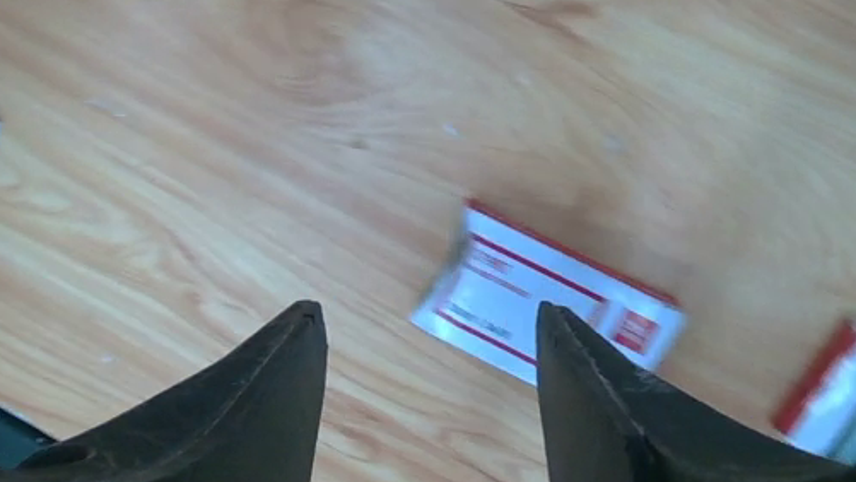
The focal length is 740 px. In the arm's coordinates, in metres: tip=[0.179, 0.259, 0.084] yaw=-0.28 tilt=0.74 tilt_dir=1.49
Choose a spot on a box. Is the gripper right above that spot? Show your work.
Box: at (511, 270)
Going straight down, the gripper lands at: (453, 263)
Offset right in the picture ≈ 0.017 m
Offset up in the picture ≈ -0.002 m
Picture right, in the arm's axes = (cos(yaw), sin(yaw)) = (cos(-0.28), sin(-0.28)) = (0.961, -0.276)
Picture up, in the arm's axes = (-sin(yaw), cos(yaw)) = (0.276, 0.961)
Move = offset right × picture right + offset up × picture up = 0.017 × (0.961, -0.276) + (-0.002) × (0.276, 0.961) = (0.016, -0.007) m
New position = tip + move = (0.179, 0.259) + (0.016, -0.007) = (0.195, 0.252) m
Length of the move = √(0.016² + (-0.007)²) = 0.017 m
Lined up (within 0.02 m)? 0.017 < 0.02, so yes
